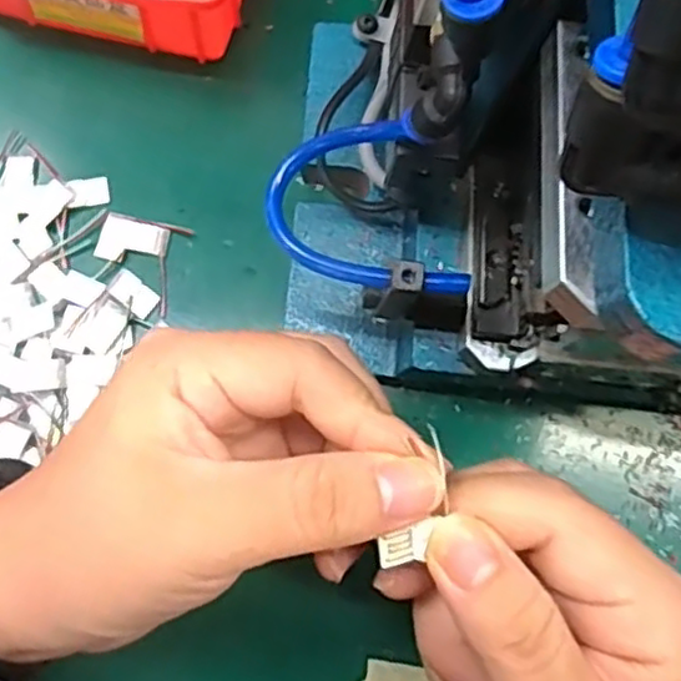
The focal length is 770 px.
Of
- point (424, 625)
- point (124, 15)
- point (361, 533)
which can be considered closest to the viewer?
point (361, 533)

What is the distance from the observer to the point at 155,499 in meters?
0.20

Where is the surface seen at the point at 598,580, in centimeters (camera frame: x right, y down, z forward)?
(6.3, 5.8, 21.3)

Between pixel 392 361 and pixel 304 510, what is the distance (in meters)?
0.11

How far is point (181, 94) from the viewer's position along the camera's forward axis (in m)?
0.33

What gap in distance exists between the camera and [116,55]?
1.074ft

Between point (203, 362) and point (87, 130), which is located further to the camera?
point (87, 130)

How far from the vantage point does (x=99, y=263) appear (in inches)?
12.13

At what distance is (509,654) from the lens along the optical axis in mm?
204

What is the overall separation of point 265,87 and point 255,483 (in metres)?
0.20

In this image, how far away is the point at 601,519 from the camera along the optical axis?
0.724 feet

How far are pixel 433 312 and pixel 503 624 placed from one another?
0.11 meters

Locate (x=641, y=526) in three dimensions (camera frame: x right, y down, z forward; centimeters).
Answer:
(10.7, 6.5, 31.0)

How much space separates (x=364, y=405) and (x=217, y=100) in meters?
0.18

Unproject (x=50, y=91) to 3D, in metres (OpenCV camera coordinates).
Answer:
(-0.129, -0.111, 0.319)

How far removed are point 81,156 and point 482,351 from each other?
184 mm

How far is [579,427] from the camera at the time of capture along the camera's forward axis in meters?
0.32

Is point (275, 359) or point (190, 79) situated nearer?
point (275, 359)

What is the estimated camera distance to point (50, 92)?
1.048 ft

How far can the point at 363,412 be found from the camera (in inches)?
8.27

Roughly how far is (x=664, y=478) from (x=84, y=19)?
29.6 cm

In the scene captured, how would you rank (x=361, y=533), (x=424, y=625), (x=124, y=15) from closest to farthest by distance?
(x=361, y=533), (x=424, y=625), (x=124, y=15)
